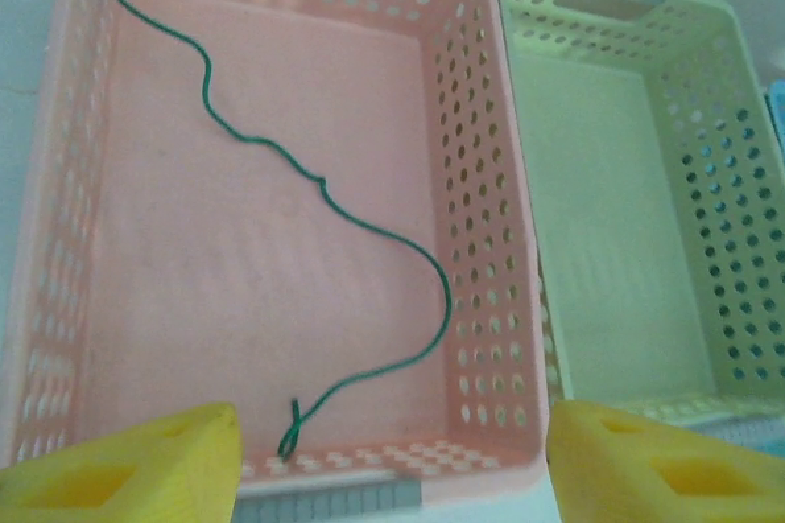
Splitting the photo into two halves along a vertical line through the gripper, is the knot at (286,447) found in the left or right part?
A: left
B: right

A

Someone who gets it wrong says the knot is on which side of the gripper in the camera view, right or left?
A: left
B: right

B

